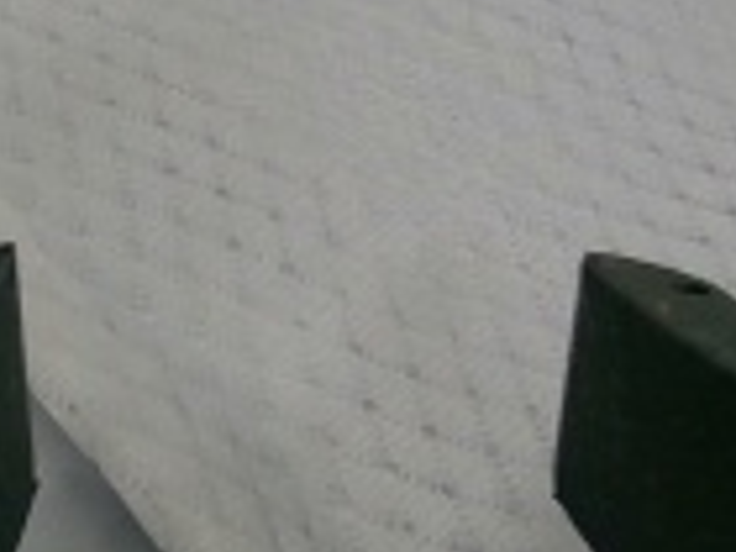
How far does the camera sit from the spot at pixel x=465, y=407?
about 13.3cm
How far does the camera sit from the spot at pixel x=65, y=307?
about 13.2cm
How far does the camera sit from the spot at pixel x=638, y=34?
about 16.7cm
